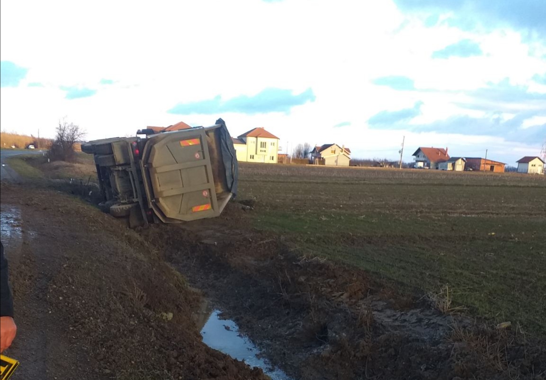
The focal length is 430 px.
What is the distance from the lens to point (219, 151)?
11445mm

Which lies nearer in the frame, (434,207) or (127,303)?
(127,303)

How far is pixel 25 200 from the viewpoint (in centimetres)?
1257

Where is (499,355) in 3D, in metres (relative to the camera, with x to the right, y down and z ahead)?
(2.36, 1.72, 4.49)

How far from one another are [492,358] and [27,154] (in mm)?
54475

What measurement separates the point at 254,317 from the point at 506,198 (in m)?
21.0

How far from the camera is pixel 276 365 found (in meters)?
5.64

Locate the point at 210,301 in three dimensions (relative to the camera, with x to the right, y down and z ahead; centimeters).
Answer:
(-113, 201, 778)

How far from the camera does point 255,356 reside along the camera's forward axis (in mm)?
5895

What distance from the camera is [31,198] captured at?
13.0m

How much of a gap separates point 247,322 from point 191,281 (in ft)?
7.48

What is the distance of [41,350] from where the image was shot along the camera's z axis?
4105 mm

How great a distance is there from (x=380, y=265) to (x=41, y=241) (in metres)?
6.21

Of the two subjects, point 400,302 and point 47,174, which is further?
point 47,174

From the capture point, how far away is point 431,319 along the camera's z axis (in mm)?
5586

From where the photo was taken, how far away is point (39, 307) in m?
4.95

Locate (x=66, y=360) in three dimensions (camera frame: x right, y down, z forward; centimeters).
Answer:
(-192, 159, 401)

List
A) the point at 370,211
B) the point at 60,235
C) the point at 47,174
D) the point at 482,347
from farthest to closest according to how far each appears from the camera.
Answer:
the point at 47,174 → the point at 370,211 → the point at 60,235 → the point at 482,347

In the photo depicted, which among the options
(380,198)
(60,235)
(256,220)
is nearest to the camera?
(60,235)

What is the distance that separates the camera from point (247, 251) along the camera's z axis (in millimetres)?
9461

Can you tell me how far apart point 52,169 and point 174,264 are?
25532mm

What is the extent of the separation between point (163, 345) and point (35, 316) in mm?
1490

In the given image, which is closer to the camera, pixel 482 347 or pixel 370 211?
pixel 482 347
